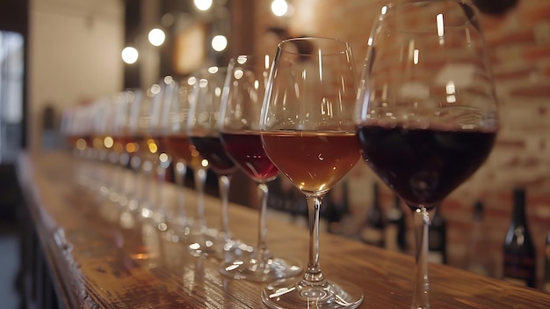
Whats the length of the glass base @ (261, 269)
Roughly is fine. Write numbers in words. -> Eight centimetres.
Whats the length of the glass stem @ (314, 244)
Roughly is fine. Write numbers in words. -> Eight centimetres.
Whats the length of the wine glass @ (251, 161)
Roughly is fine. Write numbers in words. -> Twenty-five centimetres.
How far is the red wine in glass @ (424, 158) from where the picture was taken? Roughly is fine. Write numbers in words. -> Fifty-eight centimetres.
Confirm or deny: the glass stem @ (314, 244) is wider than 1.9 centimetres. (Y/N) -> N.
